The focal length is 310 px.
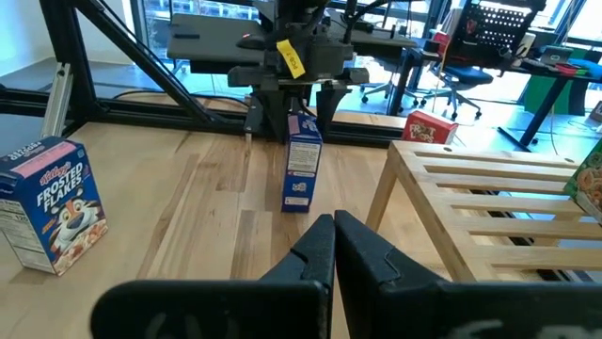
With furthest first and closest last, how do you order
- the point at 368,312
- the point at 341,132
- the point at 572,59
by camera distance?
the point at 572,59
the point at 341,132
the point at 368,312

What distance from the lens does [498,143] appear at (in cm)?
306.6

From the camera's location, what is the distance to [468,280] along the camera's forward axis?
6.94 inches

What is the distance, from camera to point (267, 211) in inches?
17.39

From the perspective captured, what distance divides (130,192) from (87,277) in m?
0.14

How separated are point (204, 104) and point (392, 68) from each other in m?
2.90

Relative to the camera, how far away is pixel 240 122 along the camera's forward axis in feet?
2.04

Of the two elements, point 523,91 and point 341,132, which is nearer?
point 341,132

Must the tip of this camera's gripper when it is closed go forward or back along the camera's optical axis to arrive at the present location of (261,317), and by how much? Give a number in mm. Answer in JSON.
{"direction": "back", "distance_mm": 73}

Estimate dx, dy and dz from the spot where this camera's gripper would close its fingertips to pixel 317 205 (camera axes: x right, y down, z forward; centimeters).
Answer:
(0.6, 3.7, 35.9)

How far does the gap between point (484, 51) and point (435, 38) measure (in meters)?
0.34

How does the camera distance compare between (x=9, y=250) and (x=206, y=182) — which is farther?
(x=206, y=182)

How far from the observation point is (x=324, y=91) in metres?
0.40

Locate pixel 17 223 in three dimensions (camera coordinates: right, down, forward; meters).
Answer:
(-0.260, 0.049, 0.271)

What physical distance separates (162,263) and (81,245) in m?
0.09

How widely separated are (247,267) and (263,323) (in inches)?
13.40

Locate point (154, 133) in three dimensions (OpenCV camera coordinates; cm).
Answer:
(-28.9, -6.9, 57.8)

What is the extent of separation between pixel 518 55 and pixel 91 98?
2.60 m

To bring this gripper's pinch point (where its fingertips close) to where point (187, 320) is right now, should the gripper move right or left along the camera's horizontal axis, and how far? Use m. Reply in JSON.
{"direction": "left", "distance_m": 0.025}

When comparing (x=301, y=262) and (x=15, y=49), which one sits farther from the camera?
(x=15, y=49)

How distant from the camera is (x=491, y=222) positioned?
0.718 ft

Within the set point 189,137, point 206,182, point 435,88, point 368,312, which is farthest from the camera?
point 435,88

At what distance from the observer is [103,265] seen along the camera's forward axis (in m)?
0.33

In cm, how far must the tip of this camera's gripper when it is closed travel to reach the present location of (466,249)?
12.7

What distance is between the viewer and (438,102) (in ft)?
11.85

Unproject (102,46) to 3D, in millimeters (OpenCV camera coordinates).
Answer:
(-2126, -1278, 3135)

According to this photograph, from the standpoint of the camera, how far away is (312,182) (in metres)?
0.41
